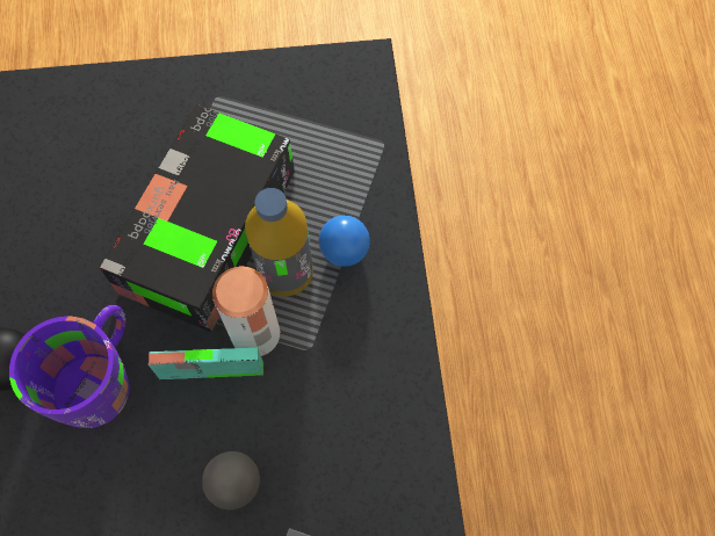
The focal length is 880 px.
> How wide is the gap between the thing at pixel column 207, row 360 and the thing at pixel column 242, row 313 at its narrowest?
Roughly 0.005 m.
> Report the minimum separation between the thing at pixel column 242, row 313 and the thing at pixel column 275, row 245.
Roughly 0.025 m.
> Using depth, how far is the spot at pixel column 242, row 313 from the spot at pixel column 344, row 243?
Roughly 0.165 m.
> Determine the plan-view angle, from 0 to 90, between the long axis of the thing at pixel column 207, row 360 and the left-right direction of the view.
Roughly 2 deg.
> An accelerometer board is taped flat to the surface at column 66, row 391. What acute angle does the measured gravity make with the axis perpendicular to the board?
Roughly 0 deg.
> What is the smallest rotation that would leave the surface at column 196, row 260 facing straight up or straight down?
Roughly 0 deg.
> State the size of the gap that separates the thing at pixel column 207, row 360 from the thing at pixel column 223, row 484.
Roughly 0.087 m.
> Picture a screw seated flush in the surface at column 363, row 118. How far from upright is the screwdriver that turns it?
Roughly 0 deg.
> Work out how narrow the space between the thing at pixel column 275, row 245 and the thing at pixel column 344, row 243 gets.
Roughly 0.012 m.
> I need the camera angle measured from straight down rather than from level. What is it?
Roughly 23 deg.
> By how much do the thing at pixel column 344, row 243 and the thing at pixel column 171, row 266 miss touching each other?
Roughly 0.067 m.
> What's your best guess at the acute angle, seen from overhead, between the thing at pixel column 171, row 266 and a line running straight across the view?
Roughly 67 deg.
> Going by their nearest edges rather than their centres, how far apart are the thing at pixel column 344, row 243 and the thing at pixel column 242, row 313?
Roughly 0.084 m.
